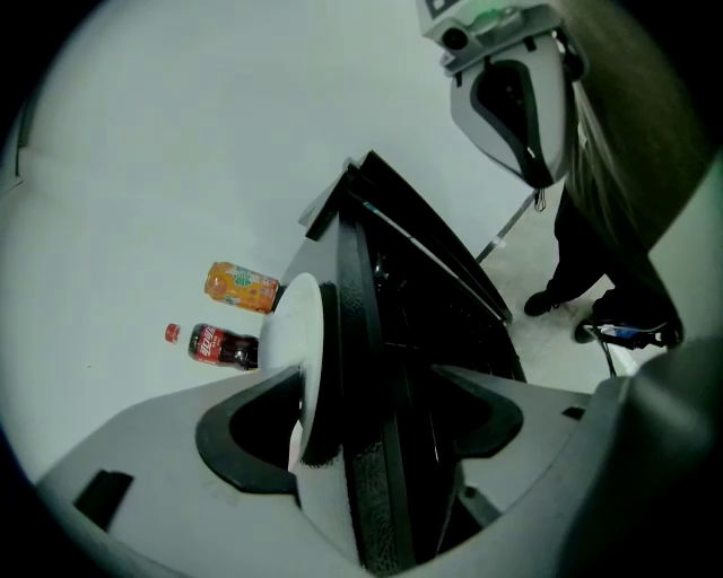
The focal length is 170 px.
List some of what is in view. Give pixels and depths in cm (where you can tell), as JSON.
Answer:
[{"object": "bottle", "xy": [221, 346], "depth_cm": 20.2}, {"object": "white plate", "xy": [296, 329]}]

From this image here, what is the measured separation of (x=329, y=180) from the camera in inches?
18.55

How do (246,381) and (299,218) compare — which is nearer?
(246,381)

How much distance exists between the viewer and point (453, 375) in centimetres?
8.6

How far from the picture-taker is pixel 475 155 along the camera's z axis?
0.52 meters

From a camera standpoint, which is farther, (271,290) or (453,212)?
(453,212)

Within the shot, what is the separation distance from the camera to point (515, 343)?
29.39 inches

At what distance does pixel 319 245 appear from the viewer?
172 millimetres

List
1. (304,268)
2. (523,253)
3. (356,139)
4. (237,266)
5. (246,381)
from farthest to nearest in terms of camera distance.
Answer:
(523,253) > (356,139) > (237,266) > (304,268) > (246,381)

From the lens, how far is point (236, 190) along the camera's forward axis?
15.64 inches

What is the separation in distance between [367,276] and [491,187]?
0.92m

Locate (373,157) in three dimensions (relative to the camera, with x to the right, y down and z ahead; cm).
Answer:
(0.9, -15.2, 17.1)

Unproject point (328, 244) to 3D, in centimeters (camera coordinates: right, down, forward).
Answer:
(-3.5, -4.0, 15.3)

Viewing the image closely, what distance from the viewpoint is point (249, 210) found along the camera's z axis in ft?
1.46

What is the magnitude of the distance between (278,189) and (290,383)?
0.55 meters

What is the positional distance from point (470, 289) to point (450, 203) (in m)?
0.43

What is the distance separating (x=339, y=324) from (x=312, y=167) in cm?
52.0

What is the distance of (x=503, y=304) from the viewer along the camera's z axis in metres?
0.58
